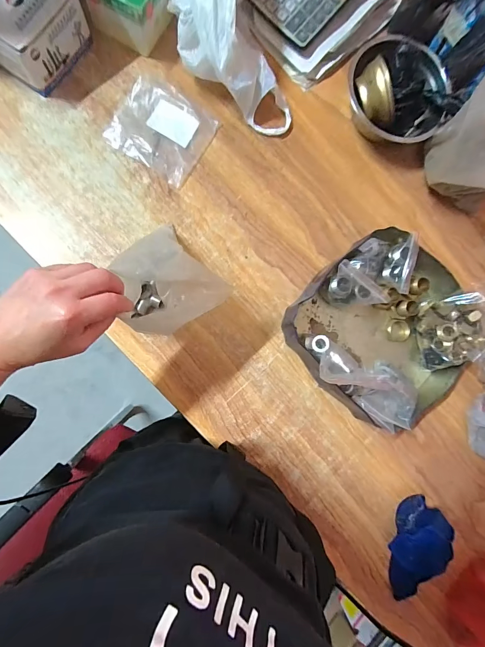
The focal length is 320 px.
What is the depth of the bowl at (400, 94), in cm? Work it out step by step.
Edge pixels: (400, 34), (400, 144)
Physical size ≈ 17.8 cm
Size in pixels = 144 - 34 = 110 px
Distance = focal length * physical size / size in pixels = 320 * 17.8 / 110 = 51.8 cm
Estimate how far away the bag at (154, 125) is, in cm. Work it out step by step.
Edge pixels: (122, 103), (201, 156)
Physical size ≈ 14.9 cm
Size in pixels = sqrt((201 - 122)^2 + (156 - 103)^2) = 95 px
Distance = focal length * physical size / size in pixels = 320 * 14.9 / 95 = 50.2 cm
